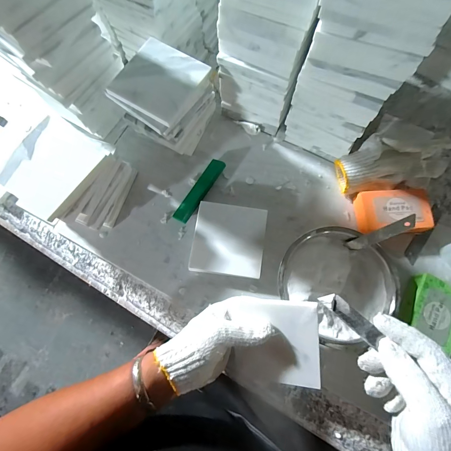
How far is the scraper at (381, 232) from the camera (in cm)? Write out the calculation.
Endpoints: (347, 247), (415, 220)
True size ≈ 9.4 cm
Size in pixels = √((415 − 347)² + (247 − 220)²) = 73 px
Focal length ≈ 270 px
Distance from the camera = focal length × true size ÷ size in pixels = 270 × 9.4 ÷ 73 = 34.8 cm
